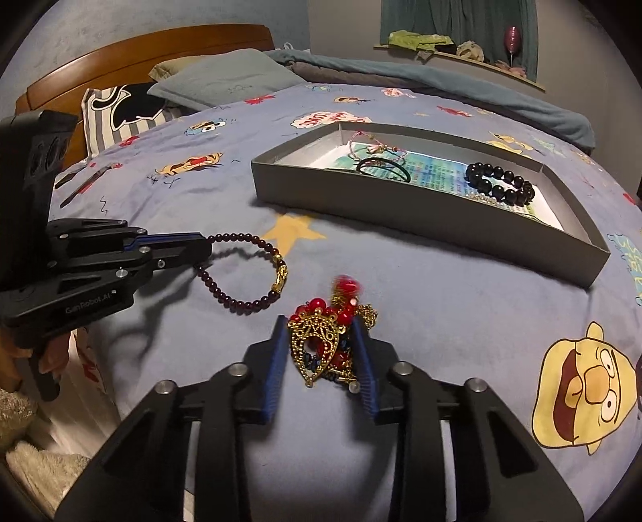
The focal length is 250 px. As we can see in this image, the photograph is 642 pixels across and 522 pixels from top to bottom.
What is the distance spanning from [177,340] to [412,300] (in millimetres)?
138

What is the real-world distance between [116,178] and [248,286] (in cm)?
41.7

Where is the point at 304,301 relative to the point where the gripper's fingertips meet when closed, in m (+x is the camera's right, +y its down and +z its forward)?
(-0.008, -0.015, 0.008)

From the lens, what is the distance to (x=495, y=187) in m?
0.186

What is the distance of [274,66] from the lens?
95.5 cm

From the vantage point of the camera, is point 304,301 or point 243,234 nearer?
point 304,301

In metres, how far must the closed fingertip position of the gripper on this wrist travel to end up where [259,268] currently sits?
0.059

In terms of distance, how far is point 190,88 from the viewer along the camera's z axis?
648mm

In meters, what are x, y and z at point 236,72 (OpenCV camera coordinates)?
(-0.345, -0.816, 0.781)

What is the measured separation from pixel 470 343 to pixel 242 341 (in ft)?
0.394

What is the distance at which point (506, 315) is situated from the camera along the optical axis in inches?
4.10

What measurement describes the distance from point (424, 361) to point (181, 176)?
1.032 feet

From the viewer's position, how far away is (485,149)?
0.230 m

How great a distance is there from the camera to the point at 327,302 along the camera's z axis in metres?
0.133

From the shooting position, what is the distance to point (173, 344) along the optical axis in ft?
0.408

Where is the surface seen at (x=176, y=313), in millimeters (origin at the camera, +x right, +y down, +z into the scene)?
(-92, 33, 140)

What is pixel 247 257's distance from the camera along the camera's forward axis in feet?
0.540

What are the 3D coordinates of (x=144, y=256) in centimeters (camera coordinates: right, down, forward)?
(-9.8, -0.4, 11.4)

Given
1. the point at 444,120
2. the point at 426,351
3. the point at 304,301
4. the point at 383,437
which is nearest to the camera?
the point at 383,437

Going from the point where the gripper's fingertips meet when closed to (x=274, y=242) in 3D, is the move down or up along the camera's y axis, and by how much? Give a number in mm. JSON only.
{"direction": "up", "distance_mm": 51}

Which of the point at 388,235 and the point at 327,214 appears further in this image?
the point at 327,214

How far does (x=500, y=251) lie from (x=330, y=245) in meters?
0.114

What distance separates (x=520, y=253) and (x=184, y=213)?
27.2 cm

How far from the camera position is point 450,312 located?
0.114 metres

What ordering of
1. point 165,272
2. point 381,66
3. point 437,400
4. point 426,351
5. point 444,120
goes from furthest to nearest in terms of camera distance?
point 381,66
point 444,120
point 165,272
point 426,351
point 437,400

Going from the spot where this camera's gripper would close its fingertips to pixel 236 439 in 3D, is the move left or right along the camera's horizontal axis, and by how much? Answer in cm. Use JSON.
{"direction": "left", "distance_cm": 2.2}

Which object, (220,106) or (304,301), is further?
(220,106)
